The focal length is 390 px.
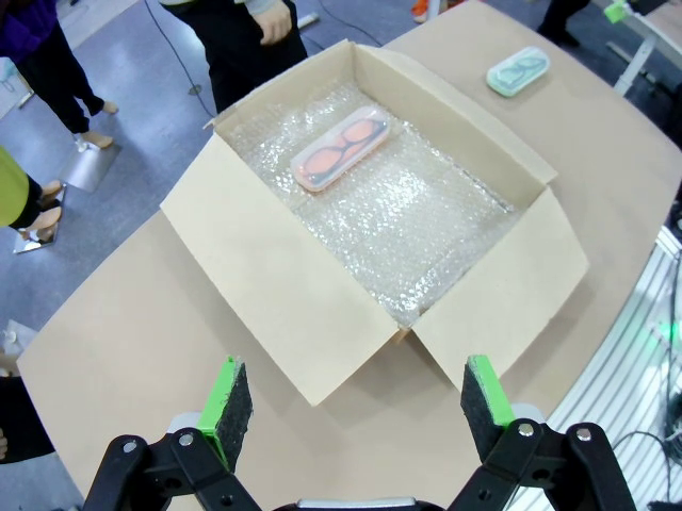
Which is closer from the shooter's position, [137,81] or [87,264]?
[87,264]

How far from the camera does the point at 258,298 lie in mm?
431

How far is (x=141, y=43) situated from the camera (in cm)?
208.4

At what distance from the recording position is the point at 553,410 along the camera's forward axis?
16.69 inches

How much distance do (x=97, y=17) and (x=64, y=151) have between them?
1564 mm

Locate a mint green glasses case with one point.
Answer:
(518, 71)

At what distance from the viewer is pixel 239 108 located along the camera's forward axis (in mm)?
489

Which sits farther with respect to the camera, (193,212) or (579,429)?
(193,212)

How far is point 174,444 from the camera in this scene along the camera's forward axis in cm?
9.1

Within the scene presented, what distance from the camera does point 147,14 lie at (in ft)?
7.299

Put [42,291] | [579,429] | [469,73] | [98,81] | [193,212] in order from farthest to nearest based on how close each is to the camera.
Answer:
[98,81] > [42,291] > [469,73] > [193,212] > [579,429]

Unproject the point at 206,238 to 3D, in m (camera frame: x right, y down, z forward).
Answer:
(-0.169, -0.028, 0.464)

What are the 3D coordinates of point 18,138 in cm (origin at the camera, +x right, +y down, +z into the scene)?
(-220.7, -84.1, 188.3)

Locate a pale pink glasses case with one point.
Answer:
(341, 147)

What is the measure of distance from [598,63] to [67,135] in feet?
11.034

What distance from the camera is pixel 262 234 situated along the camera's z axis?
1.430ft

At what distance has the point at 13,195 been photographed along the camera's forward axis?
1.233m

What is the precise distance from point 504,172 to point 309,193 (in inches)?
10.56

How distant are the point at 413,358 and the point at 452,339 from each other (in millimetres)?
98
